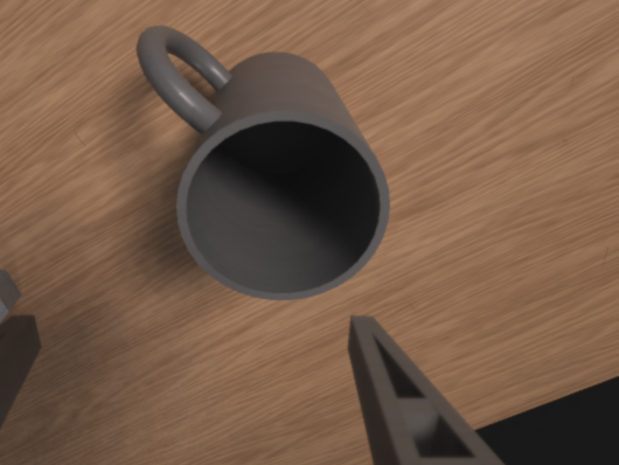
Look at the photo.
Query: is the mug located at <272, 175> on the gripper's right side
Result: yes
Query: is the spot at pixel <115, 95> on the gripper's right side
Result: no
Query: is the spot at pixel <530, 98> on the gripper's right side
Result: yes
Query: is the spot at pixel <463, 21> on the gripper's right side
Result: yes
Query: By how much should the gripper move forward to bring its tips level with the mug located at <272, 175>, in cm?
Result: approx. 17 cm
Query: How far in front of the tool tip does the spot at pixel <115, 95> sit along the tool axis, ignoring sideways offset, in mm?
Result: approx. 178 mm
